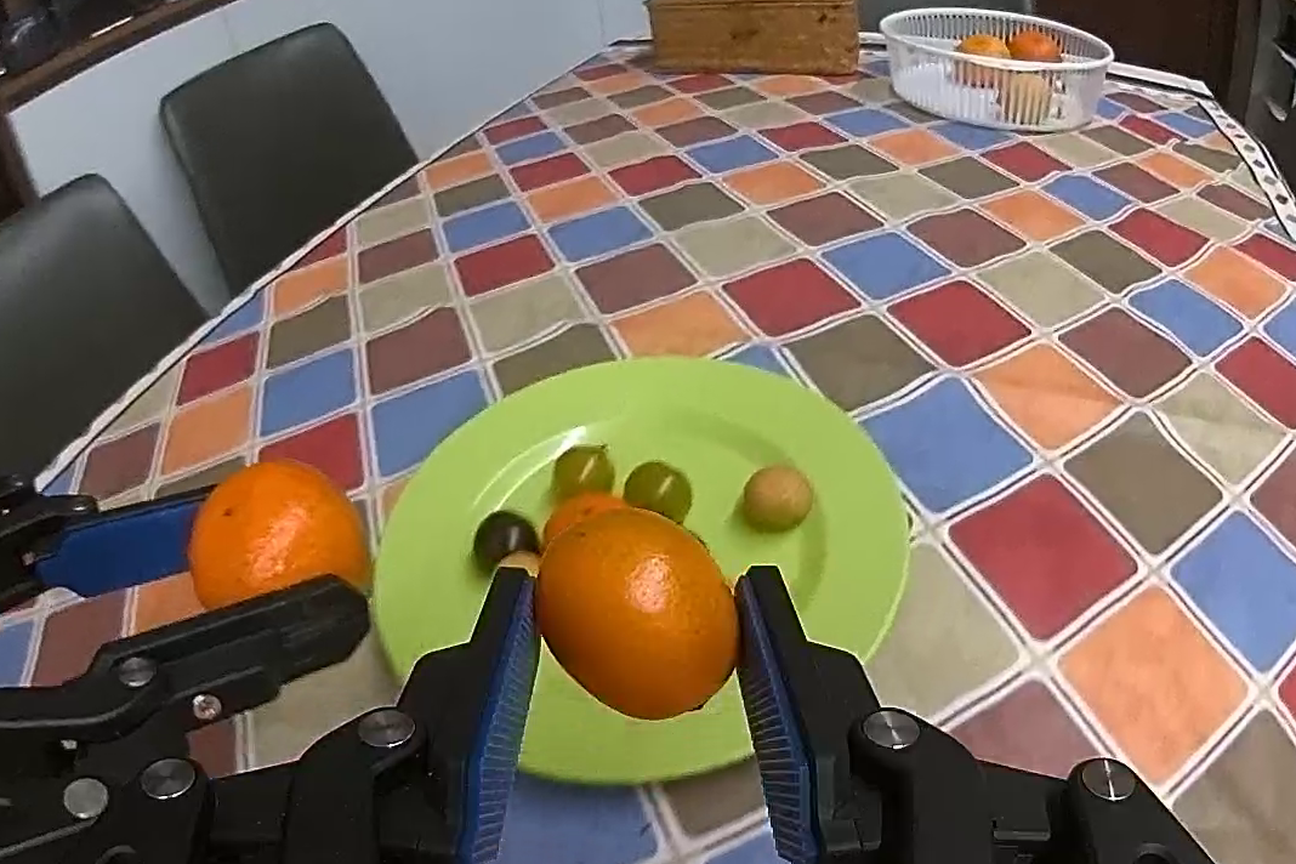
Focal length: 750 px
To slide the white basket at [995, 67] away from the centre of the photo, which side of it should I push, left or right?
left
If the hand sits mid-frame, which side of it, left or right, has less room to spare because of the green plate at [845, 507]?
right
